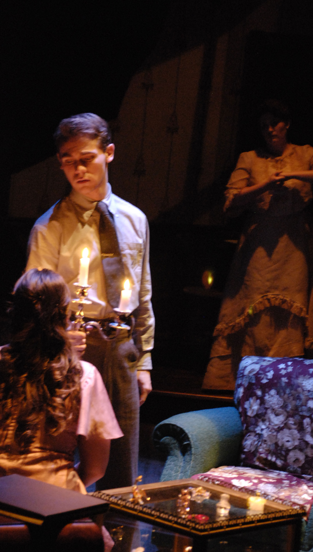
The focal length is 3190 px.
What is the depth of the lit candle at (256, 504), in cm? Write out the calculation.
Edges: (256, 495), (256, 514)
True size ≈ 5.7 cm
Size in the image = 514 − 495 = 19 px
Distance from the camera = focal length × true size / size in the image = 3190 × 5.7 / 19 = 957.0 cm
